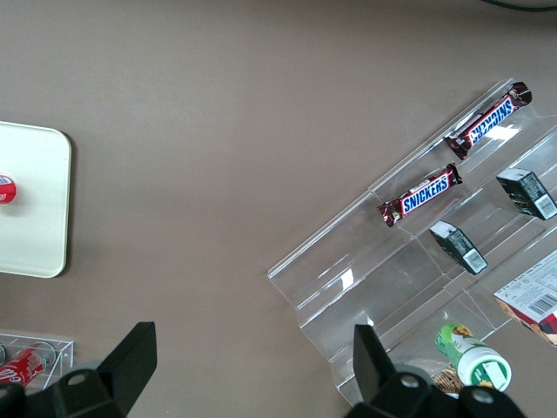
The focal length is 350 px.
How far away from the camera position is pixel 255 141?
0.58 metres

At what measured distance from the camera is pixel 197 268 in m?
0.61

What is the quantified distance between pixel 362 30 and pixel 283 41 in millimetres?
128

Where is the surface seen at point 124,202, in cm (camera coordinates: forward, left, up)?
(60.0, 27.7, 0.7)

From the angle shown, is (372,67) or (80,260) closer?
(372,67)

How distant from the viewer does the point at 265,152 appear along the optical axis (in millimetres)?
586

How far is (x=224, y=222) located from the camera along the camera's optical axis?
0.60 meters

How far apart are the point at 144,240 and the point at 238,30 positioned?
1.270ft

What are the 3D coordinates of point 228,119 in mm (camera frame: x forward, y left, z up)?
(579, 93, 145)

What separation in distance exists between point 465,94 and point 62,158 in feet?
2.23

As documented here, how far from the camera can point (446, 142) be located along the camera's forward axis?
0.55 metres

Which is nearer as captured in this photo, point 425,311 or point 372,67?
point 372,67

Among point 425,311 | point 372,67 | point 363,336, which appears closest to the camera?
point 363,336

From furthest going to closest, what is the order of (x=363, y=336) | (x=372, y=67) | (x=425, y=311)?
(x=425, y=311) → (x=372, y=67) → (x=363, y=336)

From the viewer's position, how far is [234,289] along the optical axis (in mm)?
617

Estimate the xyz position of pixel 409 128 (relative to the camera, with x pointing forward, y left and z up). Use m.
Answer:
(0.580, -0.211, 0.131)

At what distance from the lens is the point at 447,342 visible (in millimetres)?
442

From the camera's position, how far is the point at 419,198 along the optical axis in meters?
0.53

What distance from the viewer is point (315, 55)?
0.56m

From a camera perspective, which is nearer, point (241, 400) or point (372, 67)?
point (372, 67)

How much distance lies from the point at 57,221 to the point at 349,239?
1.665 feet

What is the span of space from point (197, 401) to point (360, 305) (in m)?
0.35

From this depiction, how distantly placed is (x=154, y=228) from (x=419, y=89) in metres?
0.51
